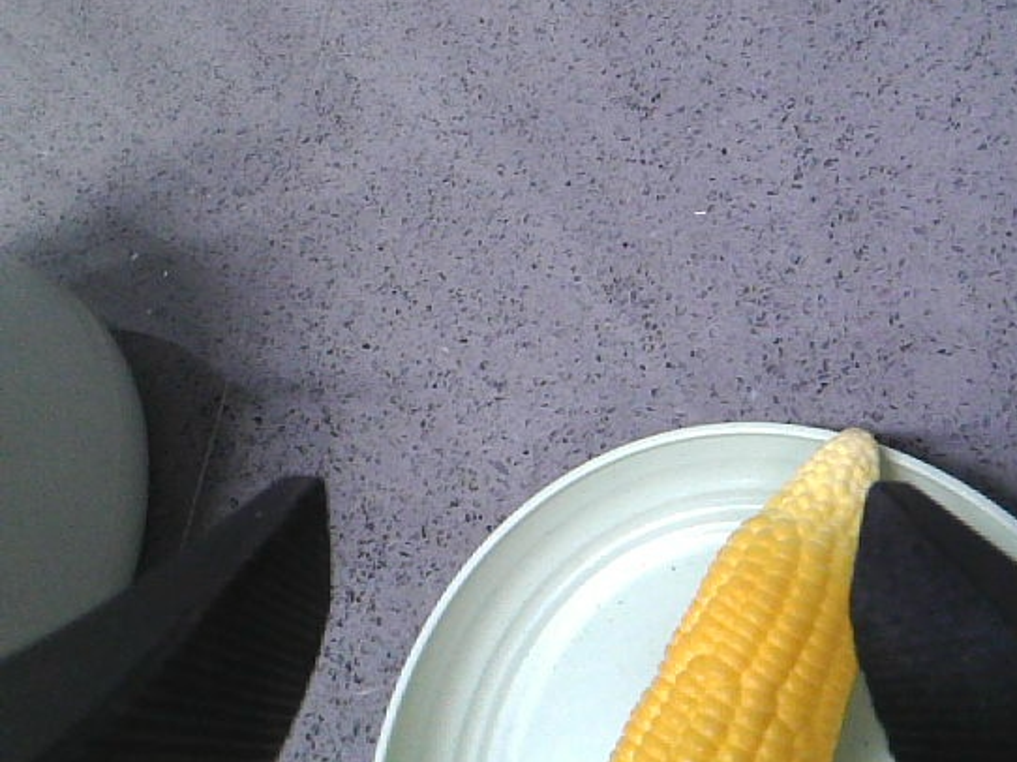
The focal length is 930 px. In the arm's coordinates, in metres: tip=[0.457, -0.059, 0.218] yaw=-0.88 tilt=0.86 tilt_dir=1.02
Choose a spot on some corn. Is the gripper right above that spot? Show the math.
Corn: at (740, 712)
Spot straight below the gripper: (759, 638)
Gap right in the picture ~ -0.005 m
Gap up in the picture ~ -0.015 m
Picture right, in the arm's axes = (cos(yaw), sin(yaw)) = (cos(-0.88), sin(-0.88)) = (0.637, -0.771)
Picture up, in the arm's axes = (-sin(yaw), cos(yaw)) = (0.771, 0.637)
Move = gap right * picture right + gap up * picture up = -0.005 * (0.637, -0.771) + (-0.015) * (0.771, 0.637) = (-0.015, -0.006) m
Target = tip + move = (0.457, -0.059) + (-0.015, -0.006) = (0.442, -0.065) m
Distance to move = sqrt((-0.015)**2 + (-0.006)**2) = 0.016 m
Lined up (within 0.02 m)? 0.016 < 0.02, so yes
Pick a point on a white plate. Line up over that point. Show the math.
White plate: at (531, 663)
Spot straight below the gripper: (759, 638)
Gap right in the picture ~ -0.073 m
Gap up in the picture ~ -0.001 m
Picture right, in the arm's axes = (cos(yaw), sin(yaw)) = (cos(-0.88), sin(-0.88)) = (0.637, -0.771)
Picture up, in the arm's axes = (-sin(yaw), cos(yaw)) = (0.771, 0.637)
Move = gap right * picture right + gap up * picture up = -0.073 * (0.637, -0.771) + (-0.001) * (0.771, 0.637) = (-0.047, 0.056) m
Target = tip + move = (0.457, -0.059) + (-0.047, 0.056) = (0.410, -0.003) m
Distance to move = sqrt((-0.047)**2 + 0.056**2) = 0.073 m
Lined up already (within 0.02 m)? 0.073 >= 0.02, so no
